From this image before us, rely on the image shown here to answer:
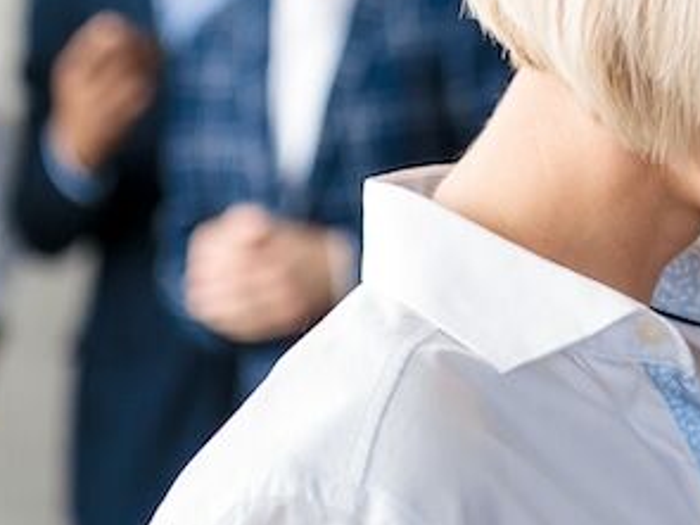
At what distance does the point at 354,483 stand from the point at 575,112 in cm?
24

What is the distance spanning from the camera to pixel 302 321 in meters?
3.01

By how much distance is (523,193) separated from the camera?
3.54 feet

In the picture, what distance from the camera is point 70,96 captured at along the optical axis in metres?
3.24

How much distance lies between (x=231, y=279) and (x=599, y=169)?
187cm

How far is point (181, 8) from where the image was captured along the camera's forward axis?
339 centimetres

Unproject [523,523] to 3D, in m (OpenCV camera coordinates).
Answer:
(0.07, 0.10, 0.94)

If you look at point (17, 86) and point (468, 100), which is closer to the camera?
point (468, 100)

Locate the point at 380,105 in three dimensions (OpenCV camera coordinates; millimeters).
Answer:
(38, -192, 2966)

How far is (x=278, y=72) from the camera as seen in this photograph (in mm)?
3142

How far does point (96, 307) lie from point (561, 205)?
91.5 inches

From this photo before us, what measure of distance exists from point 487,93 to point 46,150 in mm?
691

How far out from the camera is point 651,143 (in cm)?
103

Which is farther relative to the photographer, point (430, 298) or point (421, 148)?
point (421, 148)

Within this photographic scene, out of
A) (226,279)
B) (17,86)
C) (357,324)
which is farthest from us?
(17,86)

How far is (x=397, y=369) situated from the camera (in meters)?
0.95

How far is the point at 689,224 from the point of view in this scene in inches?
43.8

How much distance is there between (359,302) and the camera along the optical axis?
1031mm

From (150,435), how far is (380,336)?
7.49 ft

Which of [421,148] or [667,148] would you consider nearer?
[667,148]

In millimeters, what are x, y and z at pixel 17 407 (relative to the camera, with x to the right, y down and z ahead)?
(-548, 240, 3981)

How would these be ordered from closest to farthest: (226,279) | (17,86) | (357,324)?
(357,324)
(226,279)
(17,86)

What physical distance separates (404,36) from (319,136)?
0.53 feet
